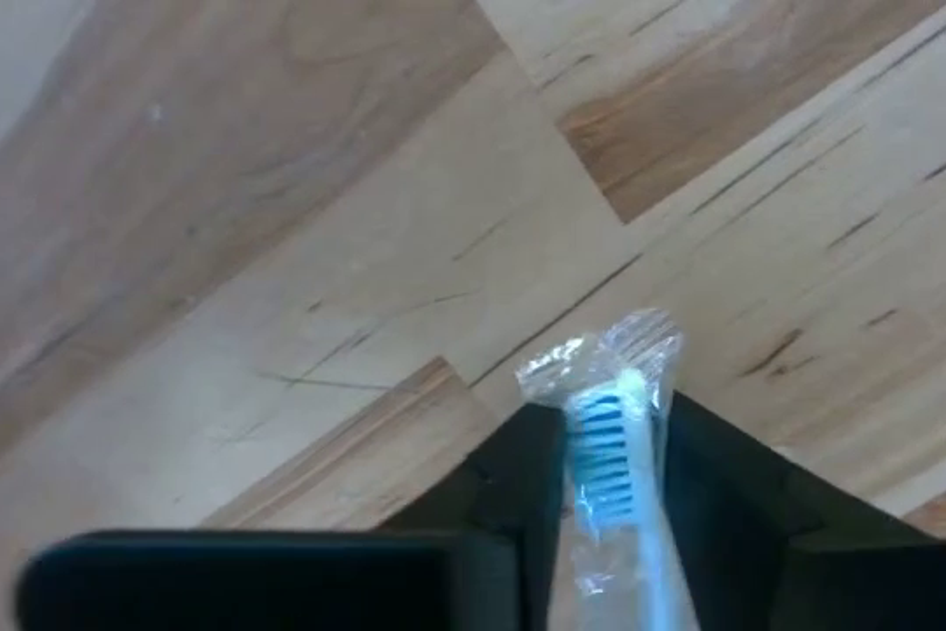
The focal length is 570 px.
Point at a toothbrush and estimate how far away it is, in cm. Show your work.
Position in the image: (607, 409)
Edges: (586, 508), (657, 498)
Span in pixels = sqrt((657 - 586)**2 + (508 - 498)**2) = 72 px
Real span ~ 1.2 cm
Depth = focal length * real span / span in pixels = 570 * 1.2 / 72 = 9.5 cm
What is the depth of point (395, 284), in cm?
8.8
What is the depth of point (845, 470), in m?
0.103
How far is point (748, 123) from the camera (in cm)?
8.2
